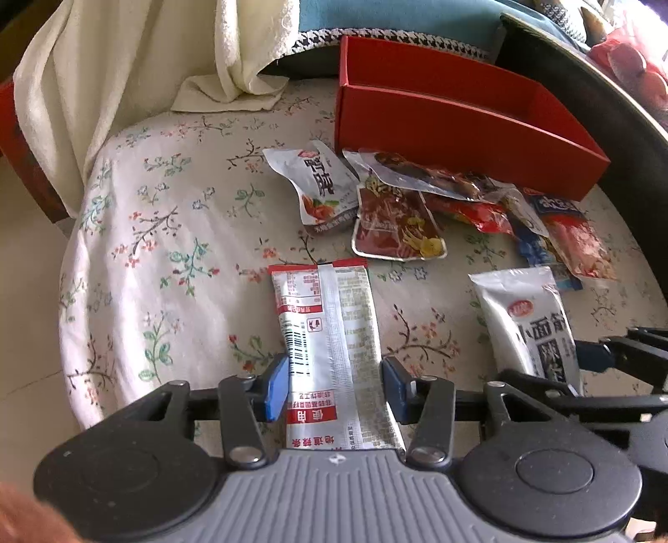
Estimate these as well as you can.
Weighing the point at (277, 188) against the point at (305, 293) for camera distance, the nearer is the point at (305, 293).
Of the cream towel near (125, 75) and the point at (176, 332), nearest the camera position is the point at (176, 332).
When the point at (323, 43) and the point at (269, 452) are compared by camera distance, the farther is the point at (323, 43).
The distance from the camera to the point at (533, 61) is 30.8 centimetres.
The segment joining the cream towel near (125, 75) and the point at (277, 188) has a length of 23.3 centimetres.
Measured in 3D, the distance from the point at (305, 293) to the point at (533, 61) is 50.0 centimetres.
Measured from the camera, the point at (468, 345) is 18.8 centimetres away.
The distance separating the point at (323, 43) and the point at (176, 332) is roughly 34.5 centimetres.
